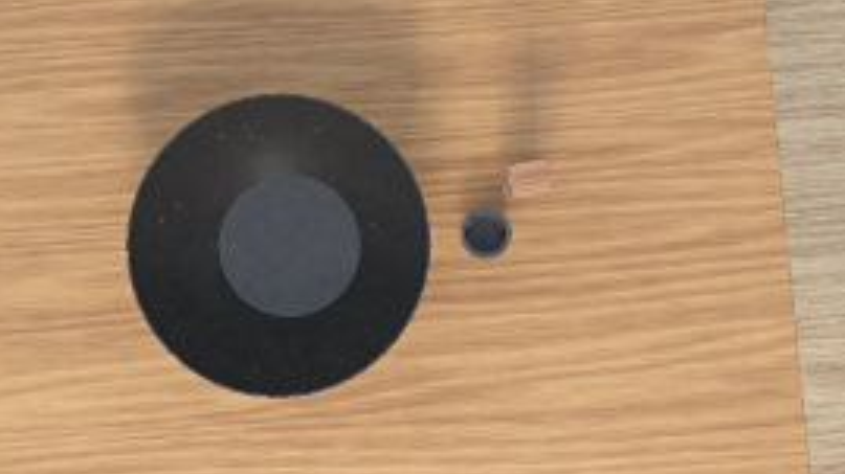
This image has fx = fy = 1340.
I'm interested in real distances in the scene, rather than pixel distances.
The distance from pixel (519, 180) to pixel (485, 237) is 8 centimetres.
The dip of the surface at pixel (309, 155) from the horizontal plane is 44°.
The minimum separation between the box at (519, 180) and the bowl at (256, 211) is 5 centimetres.
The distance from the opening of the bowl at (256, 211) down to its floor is 7 centimetres.
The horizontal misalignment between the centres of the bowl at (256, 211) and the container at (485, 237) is 12 centimetres.
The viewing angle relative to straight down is 1°.
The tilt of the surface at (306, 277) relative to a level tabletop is 0°.
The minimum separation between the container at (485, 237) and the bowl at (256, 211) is 4 centimetres.
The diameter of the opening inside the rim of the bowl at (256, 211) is 18 centimetres.
